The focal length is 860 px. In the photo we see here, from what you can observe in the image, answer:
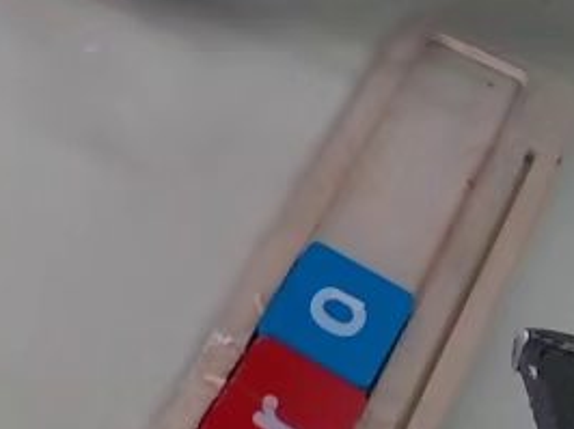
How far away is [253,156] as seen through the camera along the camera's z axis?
0.247 meters

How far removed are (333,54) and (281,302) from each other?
89mm

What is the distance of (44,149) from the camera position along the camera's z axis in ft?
0.766

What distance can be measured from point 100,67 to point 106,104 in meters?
0.013

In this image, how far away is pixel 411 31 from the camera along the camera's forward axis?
279mm

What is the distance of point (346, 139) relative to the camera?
254 mm

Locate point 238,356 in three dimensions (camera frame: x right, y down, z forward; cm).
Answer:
(-1.2, 3.6, 21.2)

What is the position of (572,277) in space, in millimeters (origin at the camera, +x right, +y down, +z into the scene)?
(76, 18, 244)

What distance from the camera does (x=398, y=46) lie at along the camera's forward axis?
0.902 feet

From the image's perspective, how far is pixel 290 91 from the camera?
0.260 m

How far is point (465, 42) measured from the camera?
11.02 inches

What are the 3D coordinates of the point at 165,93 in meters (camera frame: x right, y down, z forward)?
(-0.036, -0.035, 0.252)

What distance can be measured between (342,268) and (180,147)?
0.059 meters

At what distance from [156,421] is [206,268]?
0.045 meters

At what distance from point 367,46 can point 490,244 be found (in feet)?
0.243

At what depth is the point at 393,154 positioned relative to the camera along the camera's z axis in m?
0.253

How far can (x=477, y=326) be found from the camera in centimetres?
22.9

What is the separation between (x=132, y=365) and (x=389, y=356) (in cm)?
6.5
